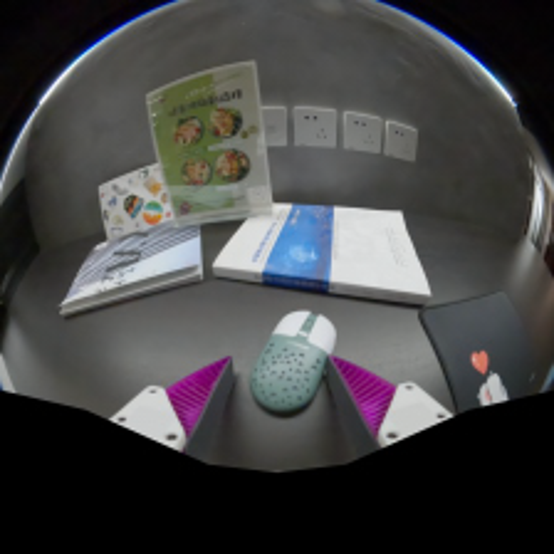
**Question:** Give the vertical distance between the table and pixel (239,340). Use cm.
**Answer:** It's 0.0cm up.

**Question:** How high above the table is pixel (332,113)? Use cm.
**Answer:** Its height is 23.1cm.

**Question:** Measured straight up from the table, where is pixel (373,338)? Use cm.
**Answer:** It's 0.0cm up.

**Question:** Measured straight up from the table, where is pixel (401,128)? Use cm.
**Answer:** It's 22.8cm up.

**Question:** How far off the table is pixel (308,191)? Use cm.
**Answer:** Its height is 4.7cm.

